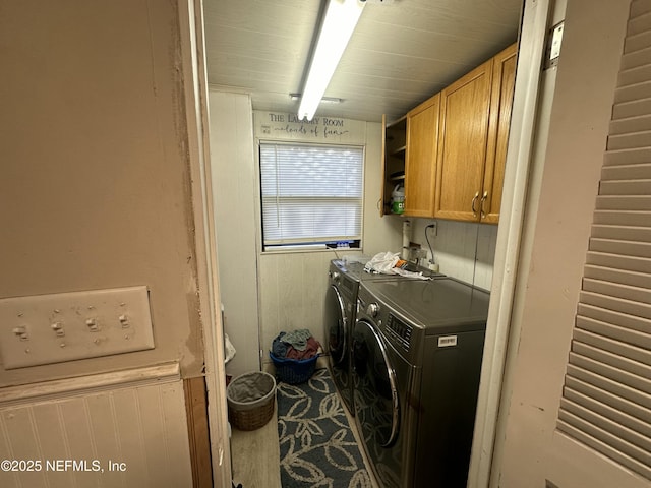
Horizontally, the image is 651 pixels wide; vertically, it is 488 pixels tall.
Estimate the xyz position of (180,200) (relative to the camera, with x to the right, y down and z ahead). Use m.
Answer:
(-0.31, -0.09, 0.55)

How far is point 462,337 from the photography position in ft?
3.54

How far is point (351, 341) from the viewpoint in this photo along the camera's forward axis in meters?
1.78

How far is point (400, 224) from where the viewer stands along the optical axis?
8.93 ft

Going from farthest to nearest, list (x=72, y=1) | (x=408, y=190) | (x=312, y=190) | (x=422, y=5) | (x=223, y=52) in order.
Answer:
(x=312, y=190) > (x=408, y=190) > (x=223, y=52) > (x=422, y=5) > (x=72, y=1)

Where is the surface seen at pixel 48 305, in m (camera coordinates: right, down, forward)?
(-0.55, 0.12, 0.51)

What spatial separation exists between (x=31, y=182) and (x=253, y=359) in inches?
79.1

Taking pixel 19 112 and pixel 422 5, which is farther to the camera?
pixel 422 5

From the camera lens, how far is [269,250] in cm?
247

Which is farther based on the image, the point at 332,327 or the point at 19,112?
the point at 332,327

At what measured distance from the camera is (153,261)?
0.56 meters

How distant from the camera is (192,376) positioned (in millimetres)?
613

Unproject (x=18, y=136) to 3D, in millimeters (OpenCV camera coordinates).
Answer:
(-561, -196, 471)

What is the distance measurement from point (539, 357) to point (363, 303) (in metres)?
1.00

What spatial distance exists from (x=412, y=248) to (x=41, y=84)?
7.93ft

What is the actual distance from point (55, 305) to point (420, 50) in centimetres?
178

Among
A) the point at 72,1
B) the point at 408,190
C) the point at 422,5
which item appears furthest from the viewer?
the point at 408,190

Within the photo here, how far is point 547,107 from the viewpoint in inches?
23.9

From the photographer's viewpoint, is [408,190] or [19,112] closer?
[19,112]

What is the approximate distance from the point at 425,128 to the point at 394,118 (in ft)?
2.27

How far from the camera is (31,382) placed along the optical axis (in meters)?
0.53

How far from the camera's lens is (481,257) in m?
1.73

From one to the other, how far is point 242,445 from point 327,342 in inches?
41.5
